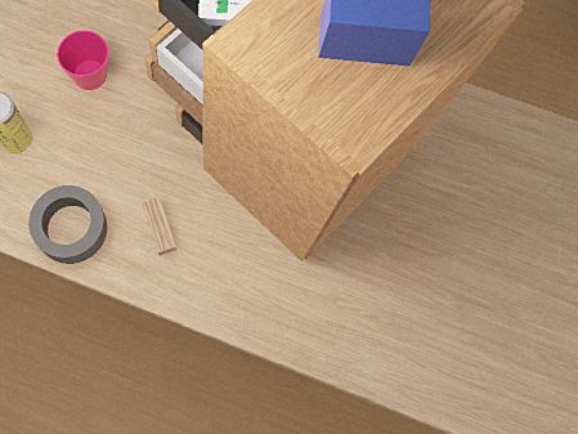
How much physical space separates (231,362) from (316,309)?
0.80m

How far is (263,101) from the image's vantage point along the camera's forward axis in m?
0.78

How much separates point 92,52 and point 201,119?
0.27m

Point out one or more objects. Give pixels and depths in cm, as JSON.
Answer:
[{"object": "cup", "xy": [84, 58], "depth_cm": 120.0}, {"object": "block", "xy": [158, 226], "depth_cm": 112.4}, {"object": "can", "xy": [5, 121], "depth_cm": 103.4}]

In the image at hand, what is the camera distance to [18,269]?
1.88 m

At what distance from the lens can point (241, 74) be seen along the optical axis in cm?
77.6

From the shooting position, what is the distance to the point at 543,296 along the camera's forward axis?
1.19m

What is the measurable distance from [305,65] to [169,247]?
444mm

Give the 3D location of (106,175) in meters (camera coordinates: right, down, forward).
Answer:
(-0.301, -0.067, 1.160)

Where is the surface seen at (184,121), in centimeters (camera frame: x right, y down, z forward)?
(-16.9, -15.5, 115.3)

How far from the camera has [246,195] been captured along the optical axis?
3.634 feet

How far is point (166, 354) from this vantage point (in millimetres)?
1868

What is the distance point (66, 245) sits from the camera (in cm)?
107.4

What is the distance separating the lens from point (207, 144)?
3.475 ft

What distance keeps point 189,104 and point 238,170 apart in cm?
12.9
